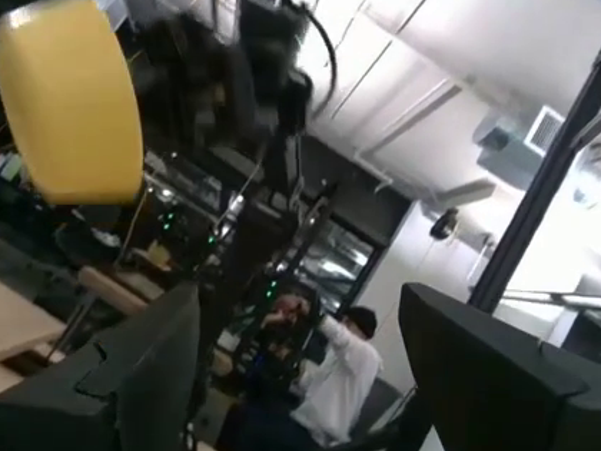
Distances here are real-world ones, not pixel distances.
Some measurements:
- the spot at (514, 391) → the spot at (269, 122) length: 40.6 centimetres.
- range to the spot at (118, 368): 6.4 centimetres.
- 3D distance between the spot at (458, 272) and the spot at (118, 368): 482.3 centimetres.
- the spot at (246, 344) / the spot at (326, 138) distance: 304.9 centimetres.
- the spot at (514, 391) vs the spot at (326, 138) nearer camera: The spot at (514, 391).
